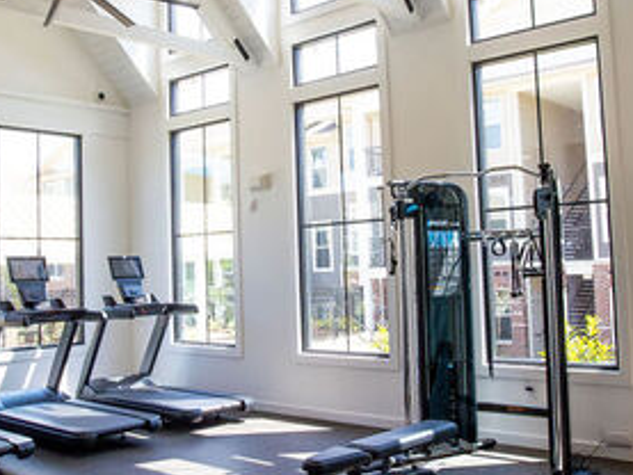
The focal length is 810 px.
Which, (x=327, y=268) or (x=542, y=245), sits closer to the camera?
(x=542, y=245)

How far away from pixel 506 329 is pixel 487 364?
42 cm

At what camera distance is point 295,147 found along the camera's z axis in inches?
335

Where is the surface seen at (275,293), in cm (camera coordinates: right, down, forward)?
(-45, 59, 862)

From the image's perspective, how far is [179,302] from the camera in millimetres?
9606

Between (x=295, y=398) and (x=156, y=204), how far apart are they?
10.2 feet

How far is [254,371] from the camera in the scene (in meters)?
8.85

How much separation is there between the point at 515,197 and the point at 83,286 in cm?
541

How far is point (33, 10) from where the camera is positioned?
7.40 meters

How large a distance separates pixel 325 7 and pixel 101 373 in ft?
16.8

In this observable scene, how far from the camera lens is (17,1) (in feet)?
23.4

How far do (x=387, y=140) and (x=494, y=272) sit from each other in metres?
1.58

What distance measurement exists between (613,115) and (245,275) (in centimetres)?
428

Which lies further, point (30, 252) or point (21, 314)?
point (30, 252)

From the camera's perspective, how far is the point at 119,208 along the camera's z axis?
10193 millimetres

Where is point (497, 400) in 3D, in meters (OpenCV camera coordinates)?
(1.52, 1.37, 6.92)

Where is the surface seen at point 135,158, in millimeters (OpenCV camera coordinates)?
(-2327, -1020, 10247)

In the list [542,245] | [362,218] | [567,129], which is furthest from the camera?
[362,218]

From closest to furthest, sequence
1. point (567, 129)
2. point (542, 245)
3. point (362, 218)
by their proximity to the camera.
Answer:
point (542, 245) → point (567, 129) → point (362, 218)

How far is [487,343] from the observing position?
6.99m

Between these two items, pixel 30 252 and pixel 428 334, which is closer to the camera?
pixel 428 334

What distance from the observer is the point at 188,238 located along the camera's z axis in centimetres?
974

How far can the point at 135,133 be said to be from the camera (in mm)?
10270
